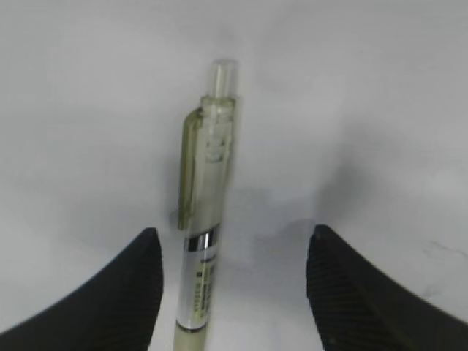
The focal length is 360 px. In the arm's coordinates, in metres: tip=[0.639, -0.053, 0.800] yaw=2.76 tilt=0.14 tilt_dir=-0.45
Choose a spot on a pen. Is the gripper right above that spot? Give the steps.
Pen: pixel (205, 220)
Where the gripper would land: (234, 223)
Gap right in the image ≈ -0.010 m
Gap up in the image ≈ 0.006 m
Image right, in the arm's axes = (cos(yaw), sin(yaw)) = (cos(2.76), sin(2.76)) = (-0.928, 0.372)
Image up, in the arm's axes = (-sin(yaw), cos(yaw)) = (-0.372, -0.928)
Move = gap right · image right + gap up · image up = -0.010 · (-0.928, 0.372) + 0.006 · (-0.372, -0.928) = (0.007, -0.009) m
Target = tip + move = (0.639, -0.053) + (0.007, -0.009) = (0.646, -0.062) m
Length of the move = √(0.007² + (-0.009)²) = 0.011 m
Lined up (within 0.02 m)? 0.011 < 0.02, so yes
